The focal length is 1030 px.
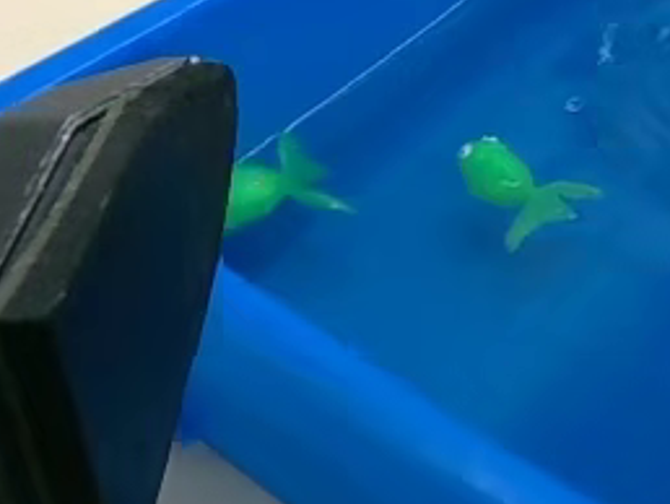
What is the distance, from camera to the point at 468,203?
0.295 meters

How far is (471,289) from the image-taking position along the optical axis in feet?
0.903

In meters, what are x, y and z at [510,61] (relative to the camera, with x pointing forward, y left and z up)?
(0.336, -0.057, 0.064)

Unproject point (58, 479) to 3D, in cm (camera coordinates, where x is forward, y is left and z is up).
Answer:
(6.9, 1.7, -1.4)

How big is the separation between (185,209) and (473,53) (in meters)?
0.261

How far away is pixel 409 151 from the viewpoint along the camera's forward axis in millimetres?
308

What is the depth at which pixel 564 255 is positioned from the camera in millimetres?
281

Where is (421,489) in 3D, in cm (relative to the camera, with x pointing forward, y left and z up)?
(17.6, -1.5, -3.9)

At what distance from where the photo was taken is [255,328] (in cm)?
19.0

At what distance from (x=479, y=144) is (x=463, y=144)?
0.012 metres

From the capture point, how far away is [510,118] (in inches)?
12.63

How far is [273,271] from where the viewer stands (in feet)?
0.917

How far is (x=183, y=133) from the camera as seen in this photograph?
8.4 cm

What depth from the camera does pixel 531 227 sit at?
287mm

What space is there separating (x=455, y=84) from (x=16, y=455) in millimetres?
273

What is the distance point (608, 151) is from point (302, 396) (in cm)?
16.0
